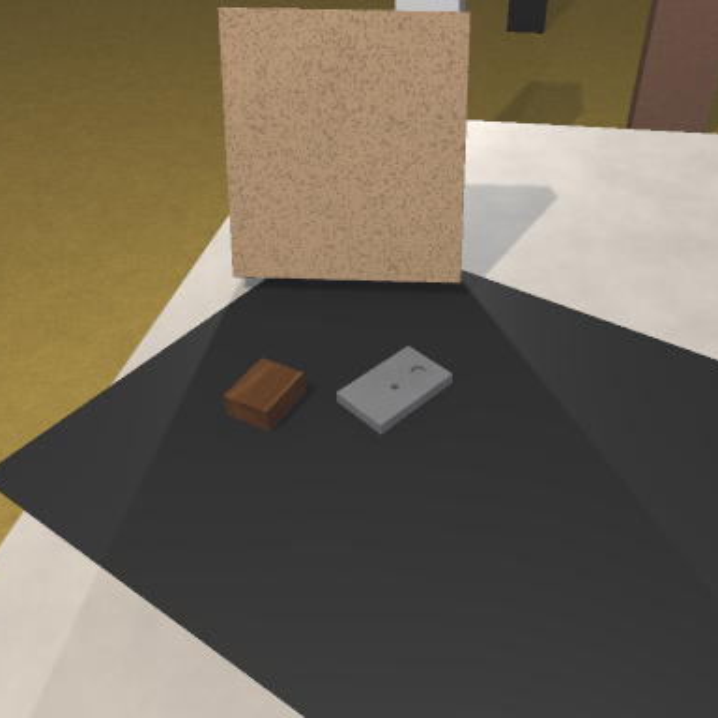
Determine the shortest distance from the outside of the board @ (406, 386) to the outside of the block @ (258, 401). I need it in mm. 22
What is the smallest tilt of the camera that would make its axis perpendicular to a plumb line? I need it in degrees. 41
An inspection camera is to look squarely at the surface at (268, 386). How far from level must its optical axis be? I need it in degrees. 90
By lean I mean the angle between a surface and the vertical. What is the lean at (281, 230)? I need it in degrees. 25
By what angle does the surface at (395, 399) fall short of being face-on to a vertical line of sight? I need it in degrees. 1
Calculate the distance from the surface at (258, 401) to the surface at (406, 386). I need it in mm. 91
